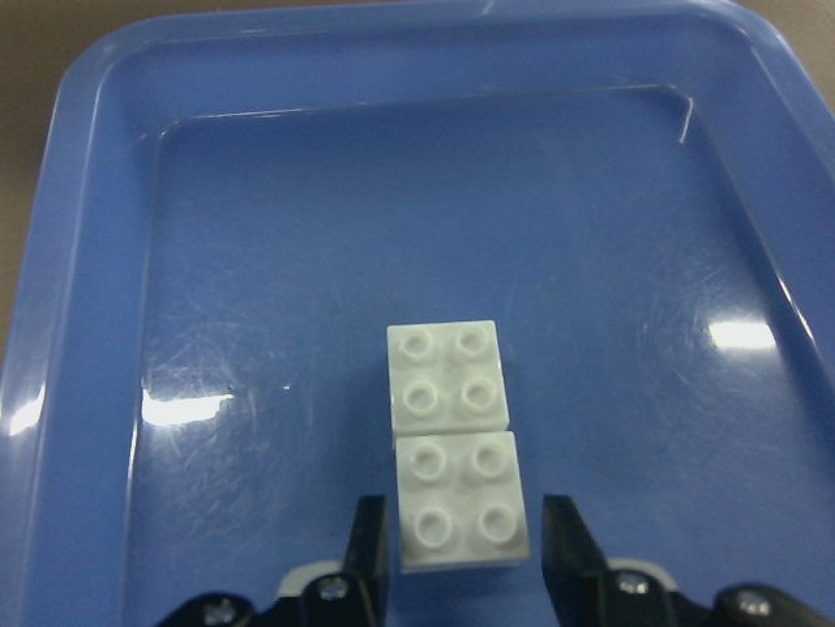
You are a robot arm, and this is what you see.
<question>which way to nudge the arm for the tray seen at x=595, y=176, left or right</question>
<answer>right</answer>
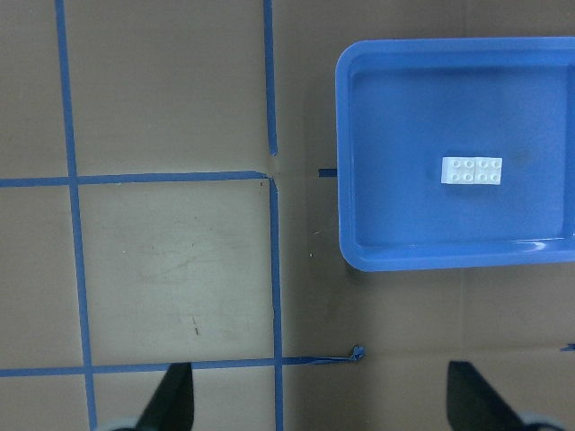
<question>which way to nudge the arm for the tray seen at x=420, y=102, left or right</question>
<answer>right</answer>
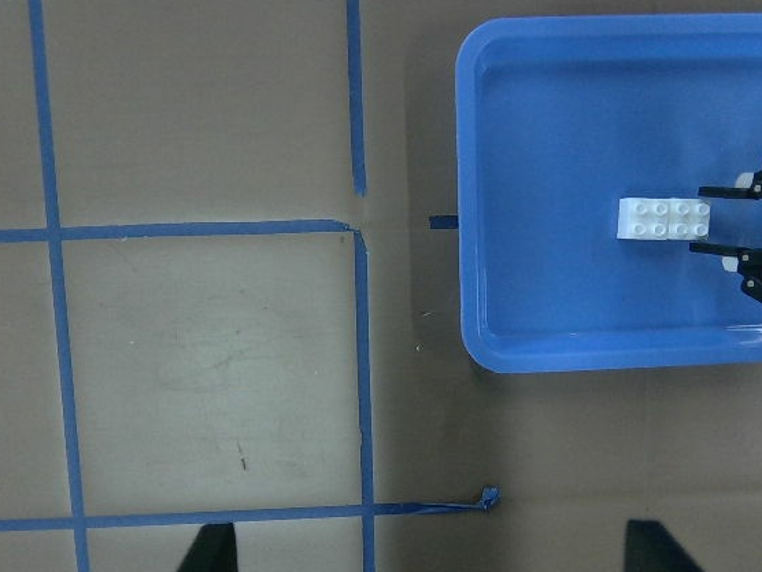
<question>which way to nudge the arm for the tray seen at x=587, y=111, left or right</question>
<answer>right</answer>
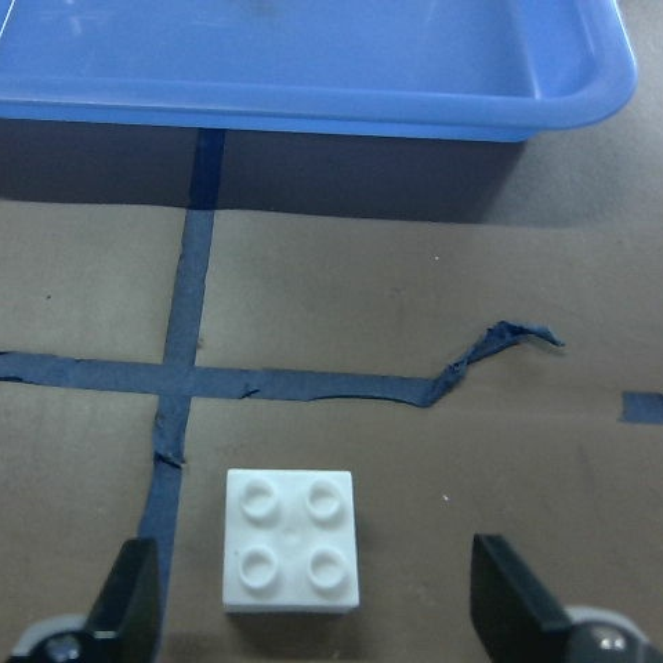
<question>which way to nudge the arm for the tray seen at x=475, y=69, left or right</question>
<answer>right</answer>
